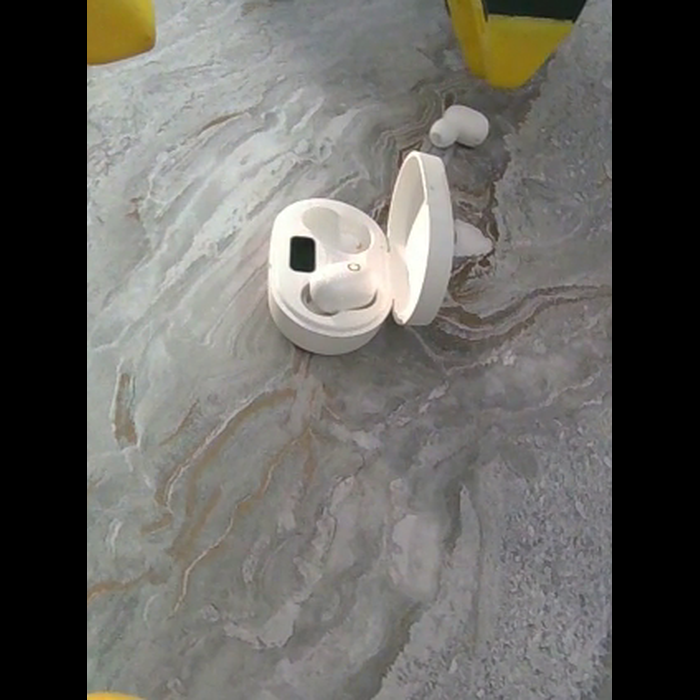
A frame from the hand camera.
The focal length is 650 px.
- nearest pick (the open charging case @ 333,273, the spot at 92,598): The spot at 92,598
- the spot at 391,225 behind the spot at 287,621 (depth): 6.7 cm
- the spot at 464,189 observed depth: 28.0 cm
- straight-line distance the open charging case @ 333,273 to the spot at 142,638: 11.4 cm
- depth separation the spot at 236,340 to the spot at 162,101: 5.8 cm
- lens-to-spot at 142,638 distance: 15.4 cm
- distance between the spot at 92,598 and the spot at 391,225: 15.0 cm
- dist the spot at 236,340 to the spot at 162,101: 12.1 cm
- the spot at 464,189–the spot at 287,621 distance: 19.3 cm
